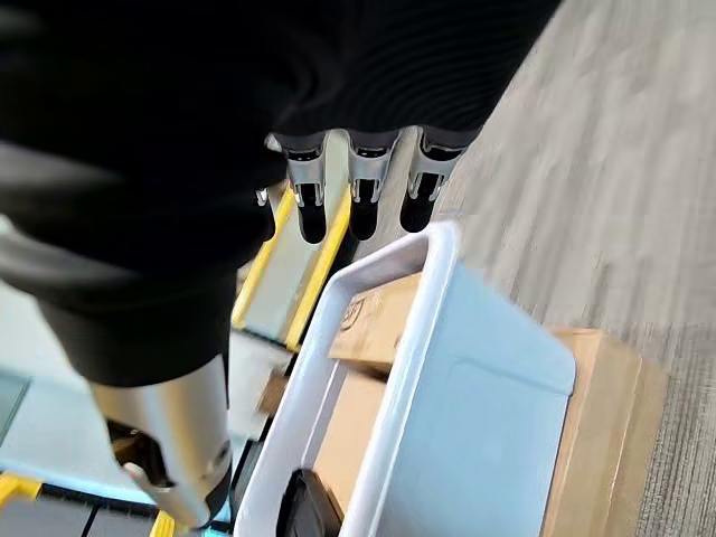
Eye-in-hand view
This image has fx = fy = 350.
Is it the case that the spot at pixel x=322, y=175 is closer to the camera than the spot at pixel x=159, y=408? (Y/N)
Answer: N
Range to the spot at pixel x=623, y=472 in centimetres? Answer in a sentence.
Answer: The image puts the spot at pixel x=623, y=472 at a depth of 38.5 cm.
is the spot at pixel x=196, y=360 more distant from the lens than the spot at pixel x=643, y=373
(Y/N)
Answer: N
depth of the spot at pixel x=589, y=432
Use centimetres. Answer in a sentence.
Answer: The distance between the lens and the spot at pixel x=589, y=432 is 36.4 cm.
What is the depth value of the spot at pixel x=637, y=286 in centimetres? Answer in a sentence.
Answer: Measured from the camera, the spot at pixel x=637, y=286 is 57.2 cm away.
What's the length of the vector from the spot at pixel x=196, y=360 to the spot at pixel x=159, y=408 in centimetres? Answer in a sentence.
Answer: The spot at pixel x=196, y=360 and the spot at pixel x=159, y=408 are 1.5 cm apart.
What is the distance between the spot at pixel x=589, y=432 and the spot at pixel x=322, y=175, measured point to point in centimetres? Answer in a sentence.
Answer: The vector from the spot at pixel x=589, y=432 to the spot at pixel x=322, y=175 has a length of 39.0 cm.
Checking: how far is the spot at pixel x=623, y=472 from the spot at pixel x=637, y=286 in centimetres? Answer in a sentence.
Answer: The Euclidean distance from the spot at pixel x=623, y=472 to the spot at pixel x=637, y=286 measures 32.3 cm.
